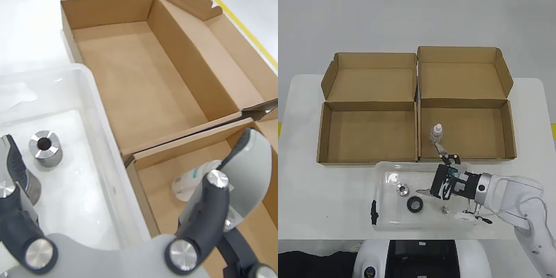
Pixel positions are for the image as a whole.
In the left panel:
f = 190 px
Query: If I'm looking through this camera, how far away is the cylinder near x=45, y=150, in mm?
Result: 233 mm
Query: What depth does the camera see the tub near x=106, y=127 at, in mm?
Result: 214 mm
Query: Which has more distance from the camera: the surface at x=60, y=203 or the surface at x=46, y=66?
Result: the surface at x=46, y=66
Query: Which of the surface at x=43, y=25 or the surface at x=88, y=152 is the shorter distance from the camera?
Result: the surface at x=88, y=152
